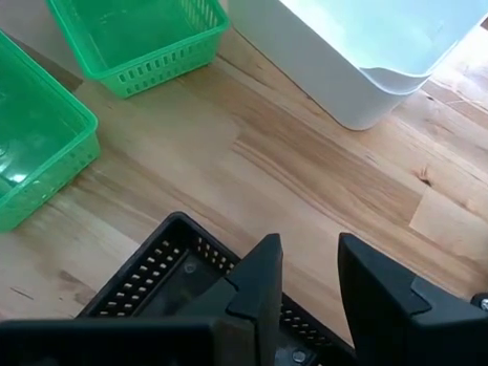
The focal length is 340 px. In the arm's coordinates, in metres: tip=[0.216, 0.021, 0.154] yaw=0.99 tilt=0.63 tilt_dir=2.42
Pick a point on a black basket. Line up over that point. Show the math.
Black basket: pixel (181, 261)
Where the gripper would land: (270, 267)
Gap right in the image ≈ -0.069 m
Gap up in the image ≈ 0.004 m
Image right, in the arm's axes = (cos(yaw), sin(yaw)) = (cos(0.99), sin(0.99)) = (0.549, 0.836)
Image up, in the arm's axes = (-sin(yaw), cos(yaw)) = (-0.836, 0.549)
Move = gap right × image right + gap up × image up = -0.069 × (0.549, 0.836) + 0.004 × (-0.836, 0.549) = (-0.041, -0.055) m
New position = tip + move = (0.216, 0.021) + (-0.041, -0.055) = (0.175, -0.034) m
Distance to move = √((-0.041)² + (-0.055)²) = 0.069 m
Lined up to begin with (within 0.02 m)? 0.069 ≥ 0.02, so no
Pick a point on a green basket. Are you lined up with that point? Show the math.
Green basket: pixel (17, 127)
Where the gripper would land: (270, 267)
Gap right in the image ≈ -0.208 m
Gap up in the image ≈ 0.107 m
Image right, in the arm's axes = (cos(yaw), sin(yaw)) = (cos(0.99), sin(0.99)) = (0.549, 0.836)
Image up, in the arm's axes = (-sin(yaw), cos(yaw)) = (-0.836, 0.549)
Move = gap right × image right + gap up × image up = -0.208 × (0.549, 0.836) + 0.107 × (-0.836, 0.549) = (-0.204, -0.115) m
New position = tip + move = (0.216, 0.021) + (-0.204, -0.115) = (0.012, -0.094) m
Distance to move = √((-0.204)² + (-0.115)²) = 0.234 m
Lined up (within 0.02 m)? 0.234 ≥ 0.02, so no
